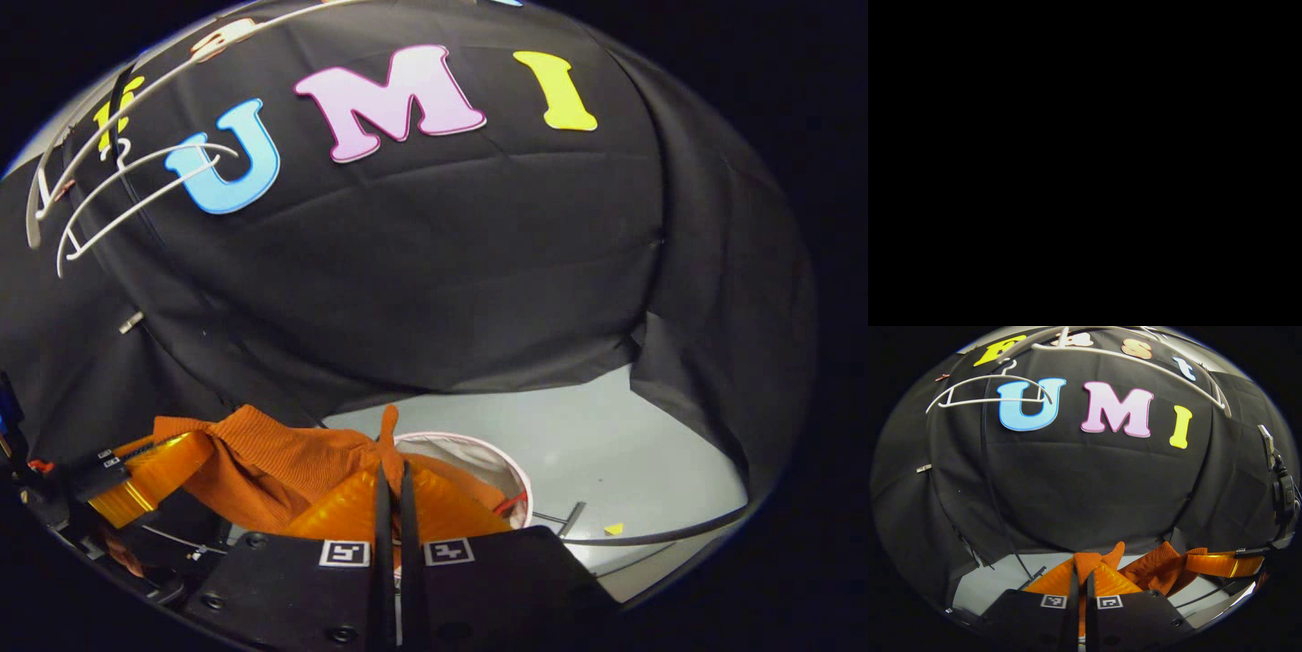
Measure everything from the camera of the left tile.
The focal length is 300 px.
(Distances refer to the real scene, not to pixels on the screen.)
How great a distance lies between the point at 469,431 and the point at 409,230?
0.89 m

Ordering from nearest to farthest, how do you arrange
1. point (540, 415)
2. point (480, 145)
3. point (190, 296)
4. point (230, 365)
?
point (480, 145)
point (190, 296)
point (230, 365)
point (540, 415)

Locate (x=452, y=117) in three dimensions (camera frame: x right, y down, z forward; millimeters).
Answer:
(62, -487, 450)

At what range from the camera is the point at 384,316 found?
0.79 metres

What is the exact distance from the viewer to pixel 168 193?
43.4 cm

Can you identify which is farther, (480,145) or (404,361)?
(404,361)

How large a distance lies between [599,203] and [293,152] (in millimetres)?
745

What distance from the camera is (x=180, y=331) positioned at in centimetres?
69.9

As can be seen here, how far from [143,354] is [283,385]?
606mm

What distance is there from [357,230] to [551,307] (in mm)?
604

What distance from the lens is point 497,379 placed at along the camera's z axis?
1.06 m

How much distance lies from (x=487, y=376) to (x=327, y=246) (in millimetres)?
734

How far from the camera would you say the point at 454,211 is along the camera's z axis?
607 millimetres

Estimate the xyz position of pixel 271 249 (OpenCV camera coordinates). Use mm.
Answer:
(-395, -220, 611)

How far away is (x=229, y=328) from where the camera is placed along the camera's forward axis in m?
0.78

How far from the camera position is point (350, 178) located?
0.52 meters

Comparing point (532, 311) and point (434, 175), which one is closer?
point (434, 175)

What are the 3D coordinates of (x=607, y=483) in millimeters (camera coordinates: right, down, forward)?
(682, 640, 784)

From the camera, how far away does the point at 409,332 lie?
0.84m

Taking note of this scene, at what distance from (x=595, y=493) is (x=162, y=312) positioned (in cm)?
168.0

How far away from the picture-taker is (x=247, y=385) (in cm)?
93.3

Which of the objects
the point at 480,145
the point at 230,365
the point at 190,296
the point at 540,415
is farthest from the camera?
the point at 540,415

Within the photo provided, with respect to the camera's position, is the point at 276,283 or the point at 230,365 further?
the point at 230,365
